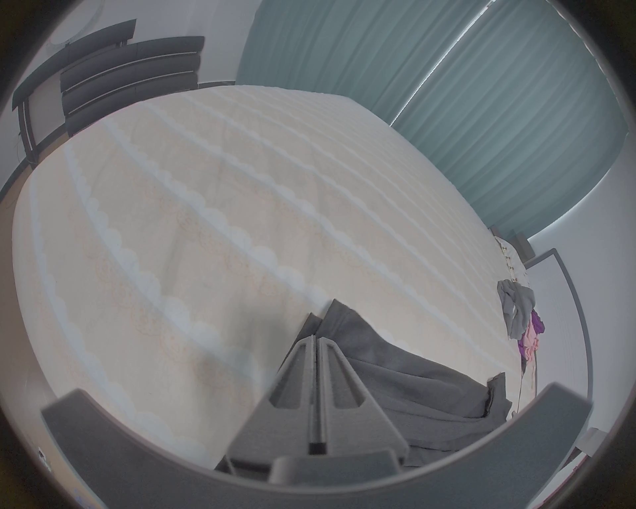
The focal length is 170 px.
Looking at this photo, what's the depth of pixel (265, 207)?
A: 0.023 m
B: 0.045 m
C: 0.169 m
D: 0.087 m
C
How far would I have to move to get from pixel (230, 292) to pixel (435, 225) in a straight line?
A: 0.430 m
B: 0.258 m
A
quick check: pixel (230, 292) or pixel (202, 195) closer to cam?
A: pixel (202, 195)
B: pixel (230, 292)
B
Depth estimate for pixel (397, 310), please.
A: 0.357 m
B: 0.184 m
B
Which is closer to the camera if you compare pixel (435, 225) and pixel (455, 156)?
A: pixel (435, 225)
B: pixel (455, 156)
A
